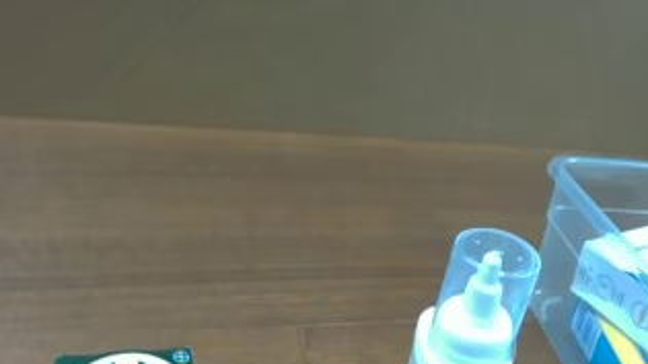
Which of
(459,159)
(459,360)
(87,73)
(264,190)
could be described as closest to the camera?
(459,360)

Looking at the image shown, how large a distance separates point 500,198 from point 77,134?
0.36 meters

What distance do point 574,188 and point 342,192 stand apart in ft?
0.69

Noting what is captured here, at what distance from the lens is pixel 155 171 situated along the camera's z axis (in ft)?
1.74

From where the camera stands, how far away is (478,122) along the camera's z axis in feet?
2.08

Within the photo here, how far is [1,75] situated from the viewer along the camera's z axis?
1.845 feet

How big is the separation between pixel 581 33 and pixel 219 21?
32.2 cm

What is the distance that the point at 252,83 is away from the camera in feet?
1.94

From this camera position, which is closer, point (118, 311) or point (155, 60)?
point (118, 311)

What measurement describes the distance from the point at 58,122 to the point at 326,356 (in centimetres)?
34.7

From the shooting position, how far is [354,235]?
1.575 feet

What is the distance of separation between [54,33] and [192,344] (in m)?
0.31

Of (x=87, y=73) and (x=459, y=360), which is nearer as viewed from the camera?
(x=459, y=360)

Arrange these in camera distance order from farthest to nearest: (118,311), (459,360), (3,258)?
(3,258), (118,311), (459,360)

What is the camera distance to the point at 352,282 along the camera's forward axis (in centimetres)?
42.9

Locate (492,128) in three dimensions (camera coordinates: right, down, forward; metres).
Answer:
(0.163, -0.051, 0.640)

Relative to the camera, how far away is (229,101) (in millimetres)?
597

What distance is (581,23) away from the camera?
23.41 inches

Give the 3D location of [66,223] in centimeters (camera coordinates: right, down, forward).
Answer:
(-17.0, 2.8, 45.2)

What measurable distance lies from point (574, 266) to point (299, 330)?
16.2 cm

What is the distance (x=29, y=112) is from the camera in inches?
22.88

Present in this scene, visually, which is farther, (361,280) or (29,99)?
(29,99)

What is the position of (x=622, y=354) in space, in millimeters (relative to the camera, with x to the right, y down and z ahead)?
(156, 90, 335)
